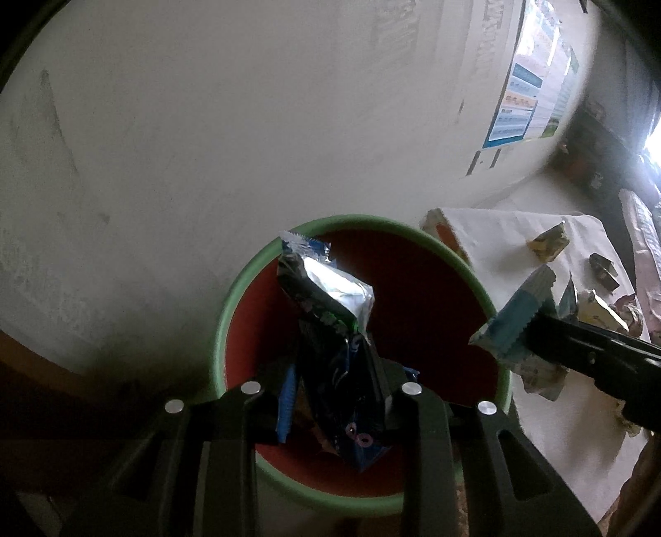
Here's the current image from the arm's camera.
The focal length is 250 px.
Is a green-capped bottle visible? Nope
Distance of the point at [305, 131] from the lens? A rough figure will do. Approximately 262 mm
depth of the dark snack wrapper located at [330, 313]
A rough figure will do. Approximately 98 mm
